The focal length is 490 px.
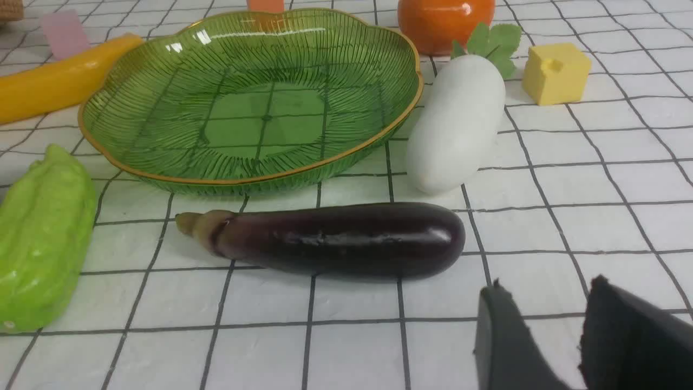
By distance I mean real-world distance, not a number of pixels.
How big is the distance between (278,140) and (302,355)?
186 millimetres

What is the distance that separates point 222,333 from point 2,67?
0.428m

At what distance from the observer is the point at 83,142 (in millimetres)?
390

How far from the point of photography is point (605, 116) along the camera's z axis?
0.371 m

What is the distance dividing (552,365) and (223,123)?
293 mm

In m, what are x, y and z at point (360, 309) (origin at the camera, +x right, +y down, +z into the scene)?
(0.002, 0.056, 0.258)

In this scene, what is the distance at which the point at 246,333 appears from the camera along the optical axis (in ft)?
0.826

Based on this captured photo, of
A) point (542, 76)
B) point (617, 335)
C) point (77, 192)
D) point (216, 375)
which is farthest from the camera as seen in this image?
point (542, 76)

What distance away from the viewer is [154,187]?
0.337 metres

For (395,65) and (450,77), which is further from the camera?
(395,65)

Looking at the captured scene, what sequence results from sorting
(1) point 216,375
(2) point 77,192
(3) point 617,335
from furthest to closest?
1. (2) point 77,192
2. (1) point 216,375
3. (3) point 617,335

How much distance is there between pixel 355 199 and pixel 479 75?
116 millimetres

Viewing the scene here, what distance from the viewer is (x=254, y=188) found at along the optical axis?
296mm

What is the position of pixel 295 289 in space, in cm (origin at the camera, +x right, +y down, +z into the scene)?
(-3.4, 4.7, 27.0)

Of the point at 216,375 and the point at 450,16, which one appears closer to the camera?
the point at 216,375

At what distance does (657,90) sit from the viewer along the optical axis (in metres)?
0.391

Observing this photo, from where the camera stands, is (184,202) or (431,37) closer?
(184,202)

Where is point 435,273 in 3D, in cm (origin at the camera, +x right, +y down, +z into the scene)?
(4.2, 3.7, 26.1)

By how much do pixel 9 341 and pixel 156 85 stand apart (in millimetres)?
239

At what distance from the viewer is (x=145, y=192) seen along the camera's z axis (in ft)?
1.097

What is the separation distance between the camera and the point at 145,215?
31.9 cm

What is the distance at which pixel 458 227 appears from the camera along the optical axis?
25.7cm

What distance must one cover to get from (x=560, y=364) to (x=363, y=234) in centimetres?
11.1
